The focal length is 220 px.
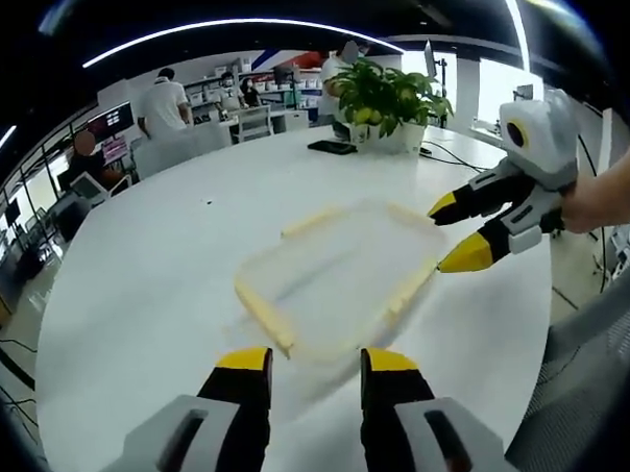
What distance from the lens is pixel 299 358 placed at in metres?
0.17

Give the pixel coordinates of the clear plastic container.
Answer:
[338, 276]

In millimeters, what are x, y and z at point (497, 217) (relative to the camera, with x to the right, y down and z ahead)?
(151, -18, 137)

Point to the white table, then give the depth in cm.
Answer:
(165,259), 28.3 cm

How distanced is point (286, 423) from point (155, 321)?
18.5 centimetres

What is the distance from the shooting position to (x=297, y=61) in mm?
4527

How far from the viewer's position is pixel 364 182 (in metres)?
0.46

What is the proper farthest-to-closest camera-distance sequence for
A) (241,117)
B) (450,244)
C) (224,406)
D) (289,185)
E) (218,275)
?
(241,117) → (289,185) → (450,244) → (218,275) → (224,406)

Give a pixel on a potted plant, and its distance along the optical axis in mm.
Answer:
[384,99], 536 mm

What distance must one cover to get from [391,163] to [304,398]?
0.59 metres

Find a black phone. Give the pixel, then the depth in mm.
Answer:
(332,147), 680 mm

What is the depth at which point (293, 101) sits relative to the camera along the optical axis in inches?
149.46

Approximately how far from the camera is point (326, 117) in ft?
4.68

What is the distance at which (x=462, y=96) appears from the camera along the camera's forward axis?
279.6 cm

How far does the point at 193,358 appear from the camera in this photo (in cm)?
16.3

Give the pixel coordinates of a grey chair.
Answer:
(592, 375)

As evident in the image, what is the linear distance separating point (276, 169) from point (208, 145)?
0.60 metres

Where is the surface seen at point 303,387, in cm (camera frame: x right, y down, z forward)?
(-1.0, 12.0, 14.7)

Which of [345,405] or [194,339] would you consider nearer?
[345,405]

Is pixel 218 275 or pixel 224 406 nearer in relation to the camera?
pixel 224 406

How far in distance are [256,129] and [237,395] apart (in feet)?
10.65

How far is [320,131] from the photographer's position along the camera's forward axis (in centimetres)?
102.0
